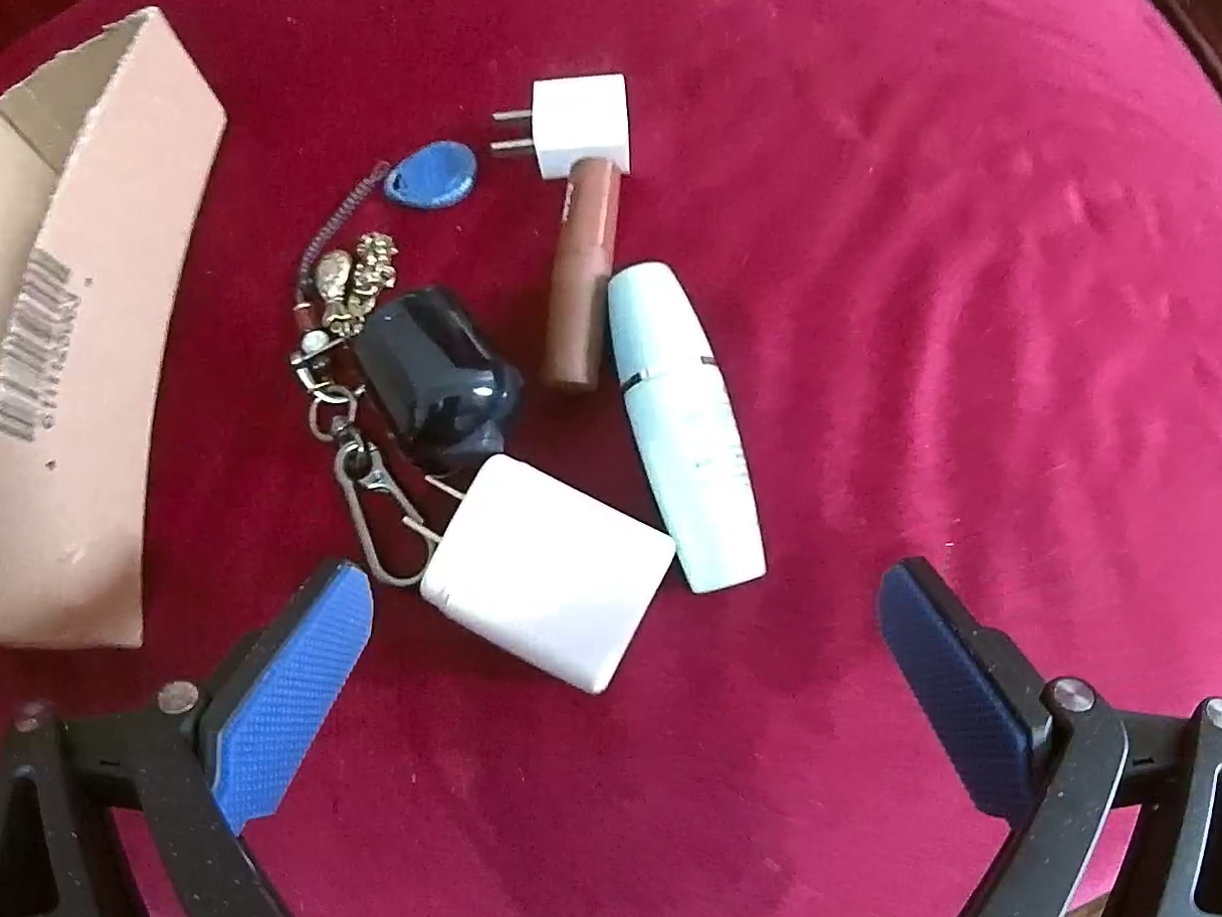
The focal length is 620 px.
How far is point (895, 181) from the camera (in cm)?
20.3
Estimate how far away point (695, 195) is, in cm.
19.8
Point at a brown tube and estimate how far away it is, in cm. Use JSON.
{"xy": [586, 271], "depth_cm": 17.4}
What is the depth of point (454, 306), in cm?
15.4
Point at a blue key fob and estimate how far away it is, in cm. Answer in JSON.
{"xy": [435, 176], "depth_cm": 19.5}
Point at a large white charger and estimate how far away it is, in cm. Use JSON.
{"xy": [551, 588], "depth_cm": 13.7}
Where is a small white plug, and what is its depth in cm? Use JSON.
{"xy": [586, 126], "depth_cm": 17.7}
